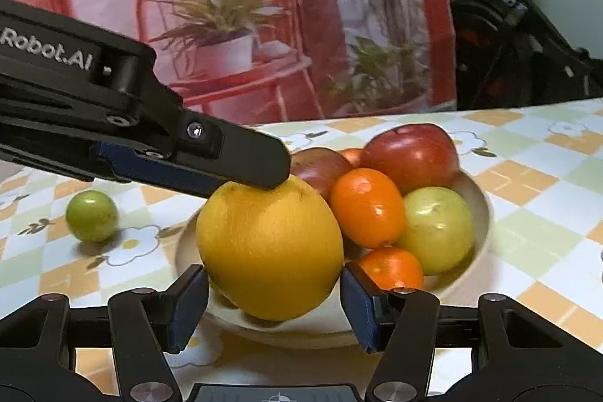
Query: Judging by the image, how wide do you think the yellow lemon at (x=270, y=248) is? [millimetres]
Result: 47
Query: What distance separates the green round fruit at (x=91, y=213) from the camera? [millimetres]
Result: 311
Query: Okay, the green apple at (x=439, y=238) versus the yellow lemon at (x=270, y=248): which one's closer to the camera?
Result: yellow lemon
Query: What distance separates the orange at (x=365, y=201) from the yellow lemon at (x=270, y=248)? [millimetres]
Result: 78
